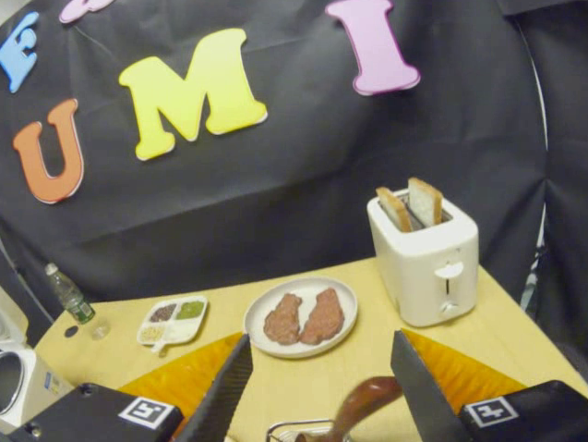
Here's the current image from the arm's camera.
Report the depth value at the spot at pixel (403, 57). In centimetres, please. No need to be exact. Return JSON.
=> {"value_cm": 60}
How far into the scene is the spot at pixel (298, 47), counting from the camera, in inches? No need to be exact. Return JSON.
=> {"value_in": 24}
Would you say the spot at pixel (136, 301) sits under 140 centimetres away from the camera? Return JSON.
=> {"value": true}
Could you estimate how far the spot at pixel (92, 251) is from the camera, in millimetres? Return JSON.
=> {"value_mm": 756}
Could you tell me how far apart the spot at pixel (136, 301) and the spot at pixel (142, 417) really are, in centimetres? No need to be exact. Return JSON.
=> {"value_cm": 76}
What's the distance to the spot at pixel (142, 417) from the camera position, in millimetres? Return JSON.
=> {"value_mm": 59}
